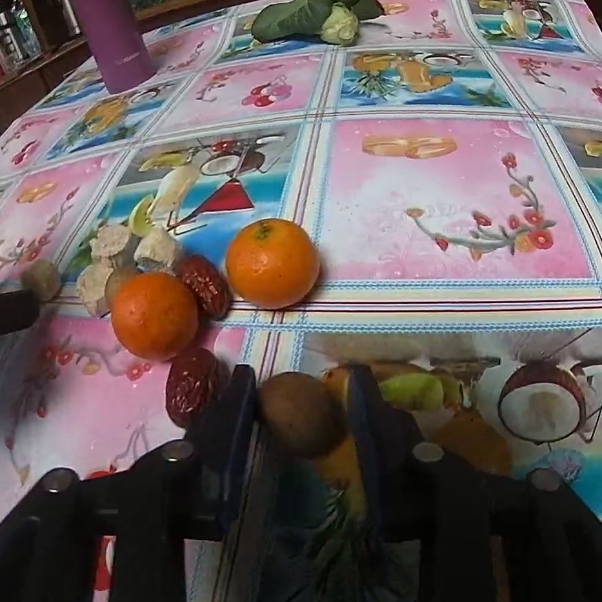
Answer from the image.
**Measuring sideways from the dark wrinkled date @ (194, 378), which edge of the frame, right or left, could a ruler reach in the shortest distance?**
left

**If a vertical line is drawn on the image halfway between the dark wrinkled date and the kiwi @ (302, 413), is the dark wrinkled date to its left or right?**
left

